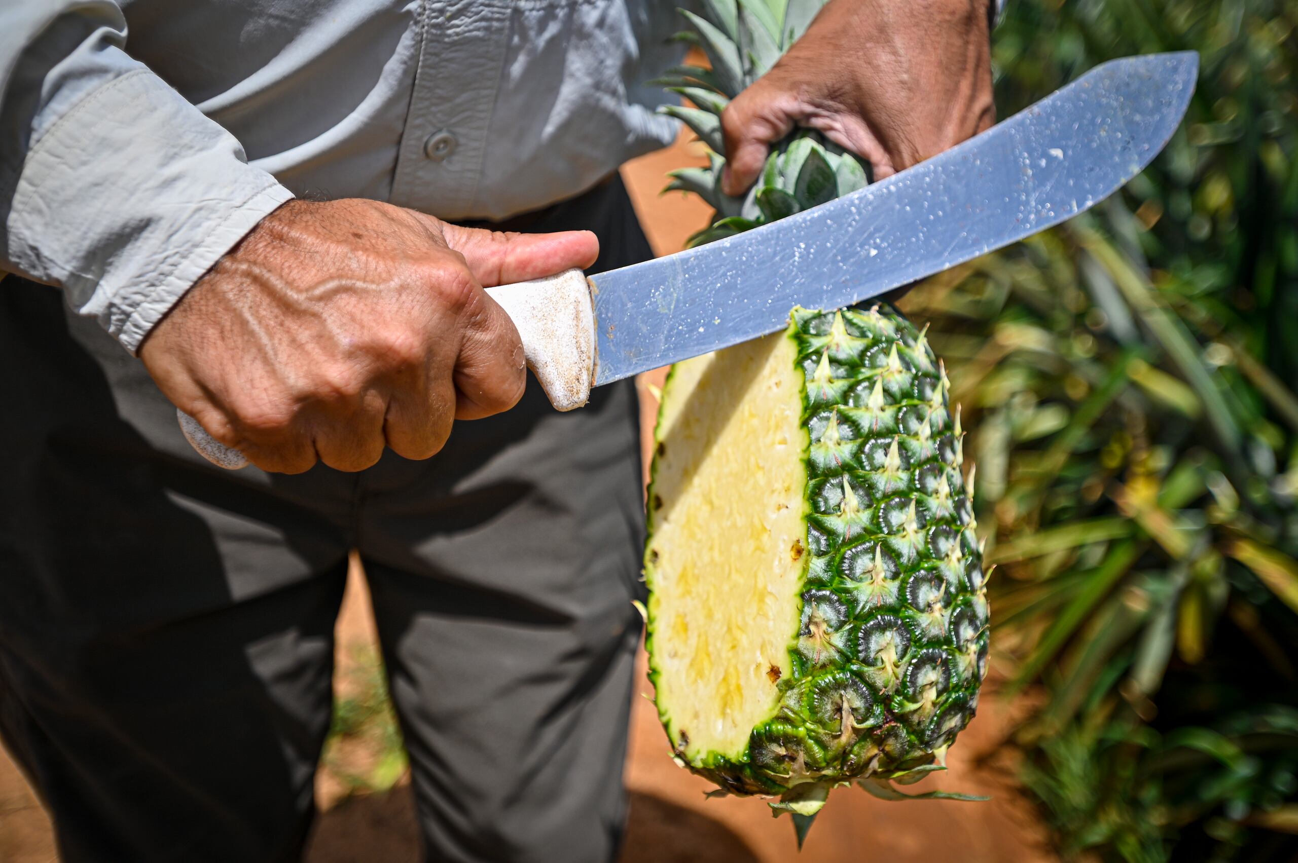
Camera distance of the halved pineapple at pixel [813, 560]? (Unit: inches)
Close to 16.0 inches.

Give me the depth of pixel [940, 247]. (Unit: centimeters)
Pixel [940, 247] sits about 44.8 centimeters away.

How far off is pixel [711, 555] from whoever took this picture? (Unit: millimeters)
It's 459 millimeters away.

